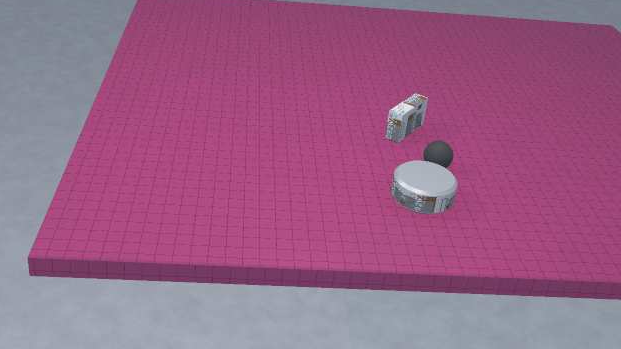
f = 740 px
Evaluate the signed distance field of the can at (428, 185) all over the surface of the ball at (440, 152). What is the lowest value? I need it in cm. 2.3
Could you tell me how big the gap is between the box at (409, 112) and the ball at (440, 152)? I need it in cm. 5.8
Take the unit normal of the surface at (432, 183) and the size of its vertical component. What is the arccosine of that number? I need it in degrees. 0
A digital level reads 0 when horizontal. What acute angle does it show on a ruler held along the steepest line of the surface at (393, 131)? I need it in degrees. 89
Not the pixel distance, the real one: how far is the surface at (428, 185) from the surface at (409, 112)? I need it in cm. 18.6
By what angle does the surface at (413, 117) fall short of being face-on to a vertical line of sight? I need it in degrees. 90
